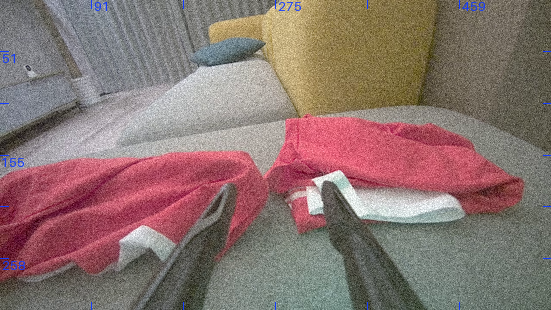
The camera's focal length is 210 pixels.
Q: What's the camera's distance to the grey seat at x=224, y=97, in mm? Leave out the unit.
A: 695
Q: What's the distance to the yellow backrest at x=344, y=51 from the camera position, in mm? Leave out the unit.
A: 480
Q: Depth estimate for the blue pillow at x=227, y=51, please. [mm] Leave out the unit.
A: 1539
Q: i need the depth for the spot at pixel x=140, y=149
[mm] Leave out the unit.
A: 400
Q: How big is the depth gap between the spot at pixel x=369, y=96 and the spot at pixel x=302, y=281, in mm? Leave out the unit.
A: 382
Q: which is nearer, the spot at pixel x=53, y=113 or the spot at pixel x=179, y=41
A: spot at pixel x=53, y=113
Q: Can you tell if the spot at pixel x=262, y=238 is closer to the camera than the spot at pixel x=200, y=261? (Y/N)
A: N.
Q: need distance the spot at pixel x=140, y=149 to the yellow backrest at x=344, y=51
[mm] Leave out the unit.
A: 482
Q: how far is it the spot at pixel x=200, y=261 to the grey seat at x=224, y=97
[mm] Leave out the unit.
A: 697
